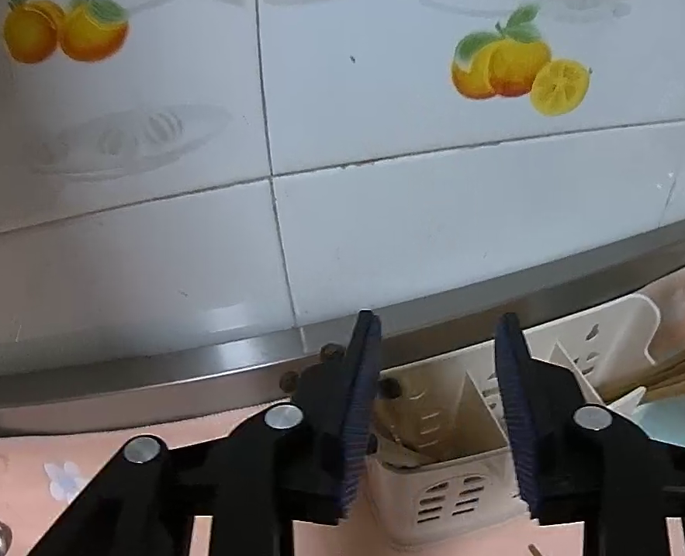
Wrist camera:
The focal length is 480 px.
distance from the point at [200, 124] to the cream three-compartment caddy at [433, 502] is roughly 22.9 cm
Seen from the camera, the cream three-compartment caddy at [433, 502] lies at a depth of 24.2 cm.
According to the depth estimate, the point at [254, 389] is 29.8 cm from the camera.
